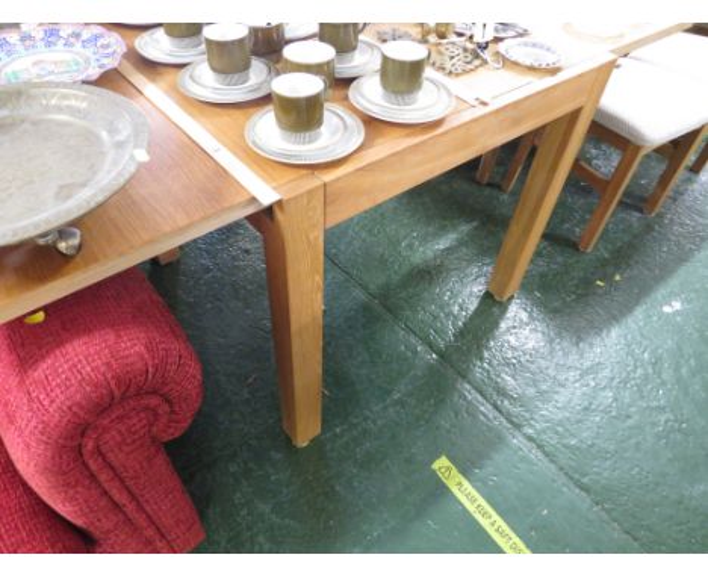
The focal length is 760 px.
[request] is the chair leg at pixel (611, 195) thinner than 0.022 m across
[reply] No.
[request] Out of the chair leg at pixel (611, 195) and the white saucer at pixel (313, 152), which is closer in? Reply in plain English.
[reply] That's the white saucer.
[request] If you measured the white saucer at pixel (313, 152) with a tape, what would you get along its longest side? (Unit: m) Reply in plain English.
[reply] 0.18 m.
[request] How far is the white saucer at pixel (313, 152) located from the chair leg at pixel (611, 195)? (Unit: m) Reply in plain English.
[reply] 1.08 m
